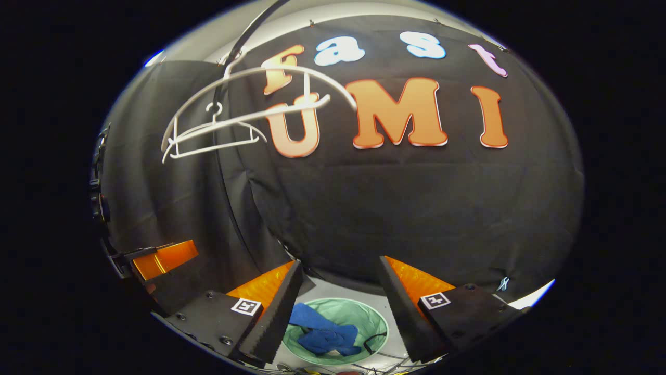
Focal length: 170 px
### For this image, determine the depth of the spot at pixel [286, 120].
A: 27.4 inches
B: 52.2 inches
A: 27.4 inches

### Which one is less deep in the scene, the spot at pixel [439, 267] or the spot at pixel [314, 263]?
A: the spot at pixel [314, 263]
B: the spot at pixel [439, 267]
B: the spot at pixel [439, 267]

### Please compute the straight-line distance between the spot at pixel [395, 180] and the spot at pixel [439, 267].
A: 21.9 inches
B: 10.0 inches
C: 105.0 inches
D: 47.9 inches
A: 21.9 inches

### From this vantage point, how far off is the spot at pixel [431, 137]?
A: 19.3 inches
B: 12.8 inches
A: 19.3 inches

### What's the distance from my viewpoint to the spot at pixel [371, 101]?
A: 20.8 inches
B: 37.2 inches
A: 20.8 inches

